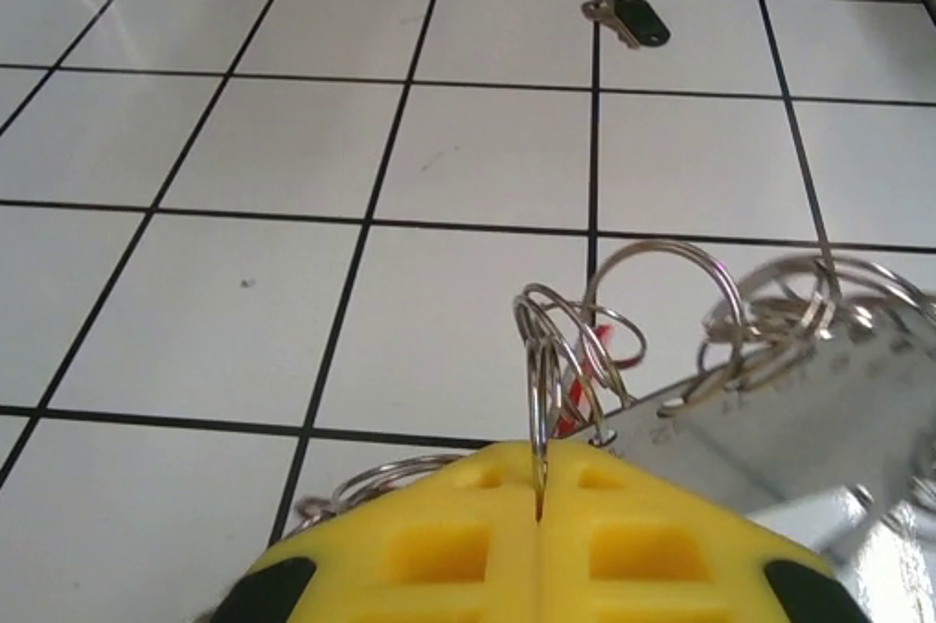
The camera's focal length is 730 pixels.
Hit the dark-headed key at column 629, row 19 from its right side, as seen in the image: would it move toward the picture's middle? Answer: yes
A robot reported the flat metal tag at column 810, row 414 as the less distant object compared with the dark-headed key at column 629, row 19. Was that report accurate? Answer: yes
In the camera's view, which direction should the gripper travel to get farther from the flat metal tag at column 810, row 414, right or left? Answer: left
